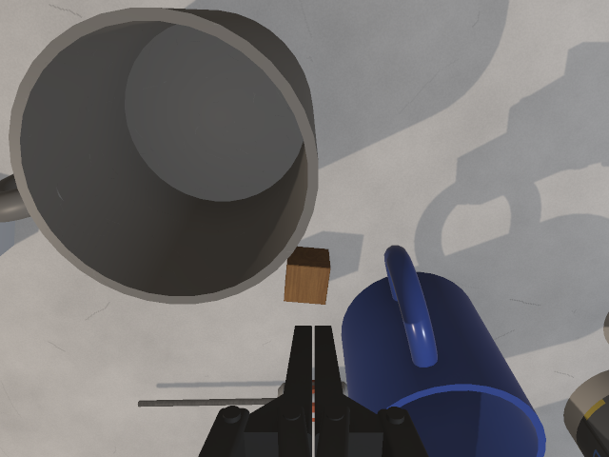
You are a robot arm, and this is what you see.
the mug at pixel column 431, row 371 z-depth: 0.18 metres
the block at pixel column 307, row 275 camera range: 0.22 metres
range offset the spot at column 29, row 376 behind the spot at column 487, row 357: 0.08 metres
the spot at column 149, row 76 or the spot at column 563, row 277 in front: the spot at column 149, row 76
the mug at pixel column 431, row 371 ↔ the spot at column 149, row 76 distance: 0.17 metres
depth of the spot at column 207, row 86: 0.20 metres
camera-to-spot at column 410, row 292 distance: 0.18 metres
